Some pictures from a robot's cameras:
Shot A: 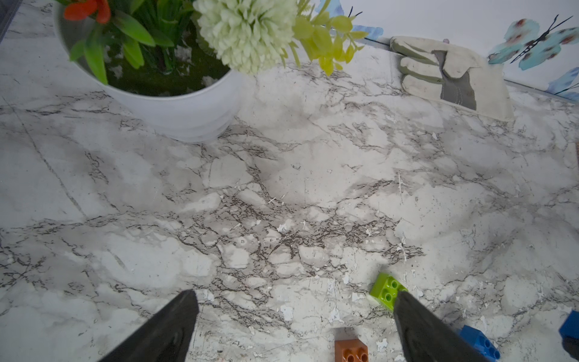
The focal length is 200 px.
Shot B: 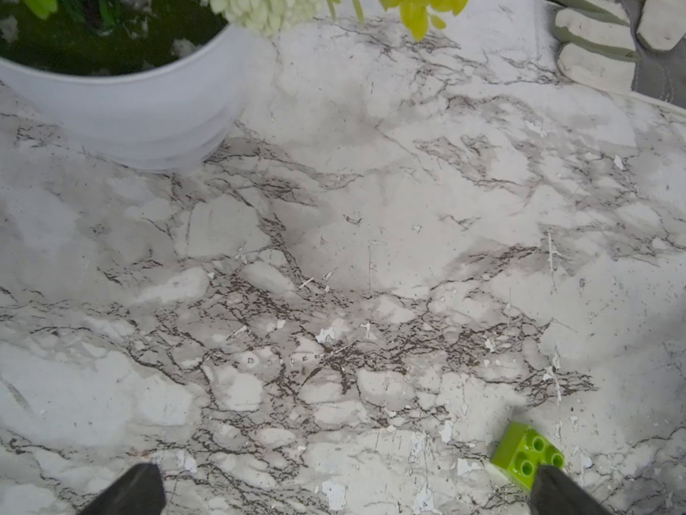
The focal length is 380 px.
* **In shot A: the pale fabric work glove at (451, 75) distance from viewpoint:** 0.364 metres.
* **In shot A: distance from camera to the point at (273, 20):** 0.120 metres.
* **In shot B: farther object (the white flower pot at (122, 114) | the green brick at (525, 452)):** The green brick.
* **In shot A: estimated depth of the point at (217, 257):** 0.229 metres.
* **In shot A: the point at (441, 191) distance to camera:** 0.314 metres.
